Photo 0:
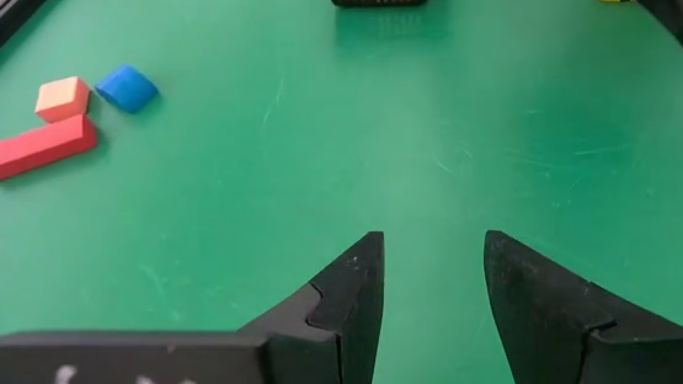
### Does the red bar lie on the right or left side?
Left

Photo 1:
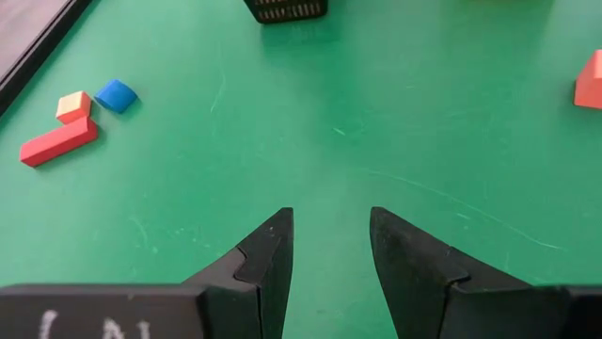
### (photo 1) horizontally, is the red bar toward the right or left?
Left

